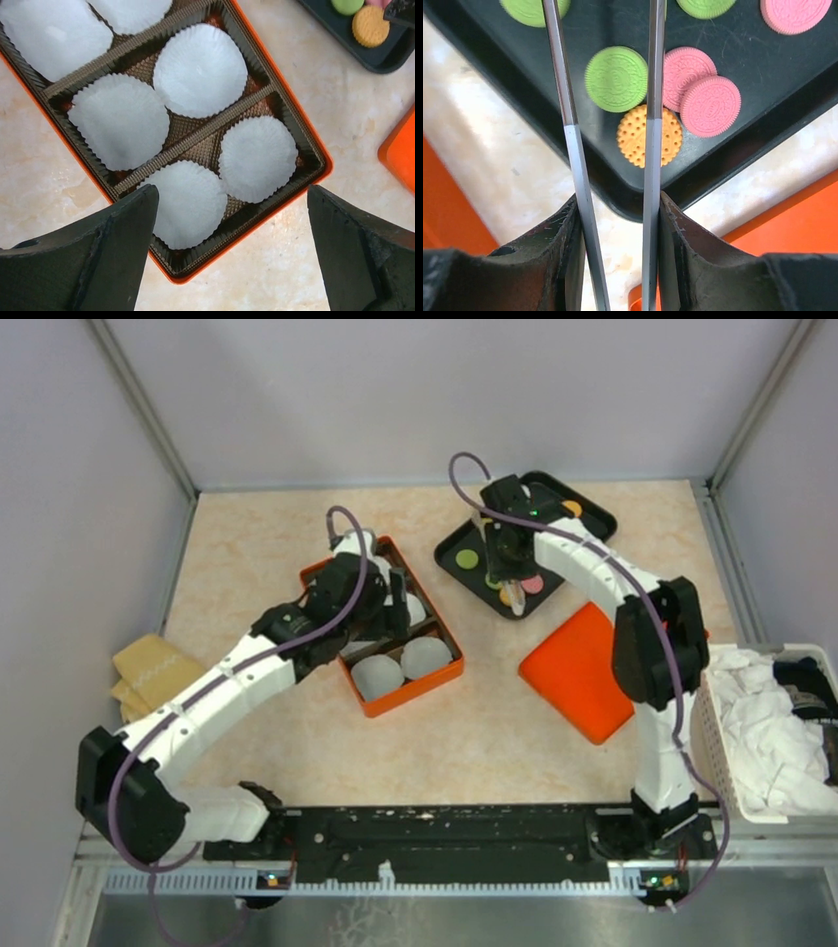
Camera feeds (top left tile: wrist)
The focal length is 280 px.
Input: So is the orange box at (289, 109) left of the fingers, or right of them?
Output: right
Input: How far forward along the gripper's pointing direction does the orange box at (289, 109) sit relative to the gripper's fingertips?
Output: 14.0 cm
